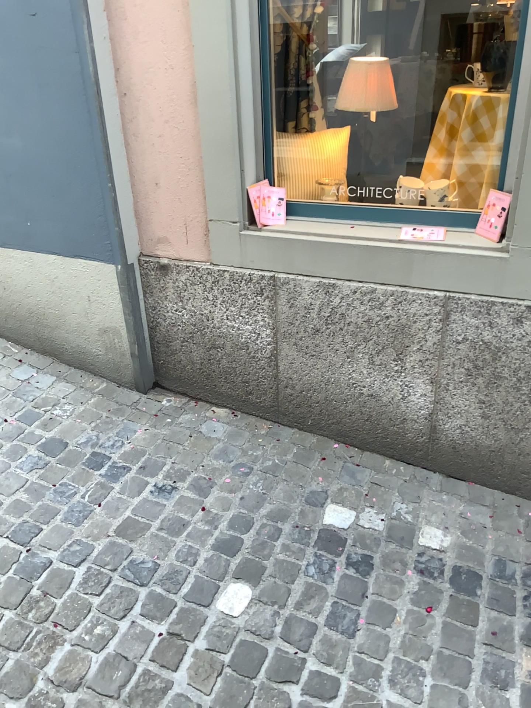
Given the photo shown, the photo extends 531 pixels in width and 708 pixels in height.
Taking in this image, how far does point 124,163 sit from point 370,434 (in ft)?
4.63

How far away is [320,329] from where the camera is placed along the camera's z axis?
2211 mm

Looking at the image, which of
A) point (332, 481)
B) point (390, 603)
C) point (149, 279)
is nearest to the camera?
point (390, 603)

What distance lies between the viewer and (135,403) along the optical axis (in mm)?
2557

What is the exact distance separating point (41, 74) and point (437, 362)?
1.76 metres

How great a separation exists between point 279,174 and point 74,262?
0.94 m

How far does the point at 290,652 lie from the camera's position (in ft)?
5.25

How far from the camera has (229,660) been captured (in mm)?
1576

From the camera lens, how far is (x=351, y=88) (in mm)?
2045

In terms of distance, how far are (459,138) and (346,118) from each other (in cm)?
46

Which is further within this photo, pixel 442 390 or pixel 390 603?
pixel 442 390

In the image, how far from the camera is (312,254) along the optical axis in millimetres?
2115

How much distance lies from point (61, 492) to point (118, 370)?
0.70 metres

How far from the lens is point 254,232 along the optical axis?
2.17 metres

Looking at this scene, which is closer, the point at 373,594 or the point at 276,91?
the point at 373,594

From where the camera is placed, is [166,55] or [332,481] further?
[332,481]

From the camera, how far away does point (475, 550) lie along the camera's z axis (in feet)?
6.30

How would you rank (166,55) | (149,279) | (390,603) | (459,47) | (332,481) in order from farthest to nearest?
(459,47) → (149,279) → (332,481) → (166,55) → (390,603)

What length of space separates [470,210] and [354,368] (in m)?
0.69

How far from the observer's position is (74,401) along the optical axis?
8.31ft

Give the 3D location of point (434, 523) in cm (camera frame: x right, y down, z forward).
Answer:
(59, 61, 203)

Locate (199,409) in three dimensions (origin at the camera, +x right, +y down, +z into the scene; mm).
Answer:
(-283, 274, 2549)

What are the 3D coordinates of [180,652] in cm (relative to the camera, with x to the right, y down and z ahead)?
(-23, 83, 159)
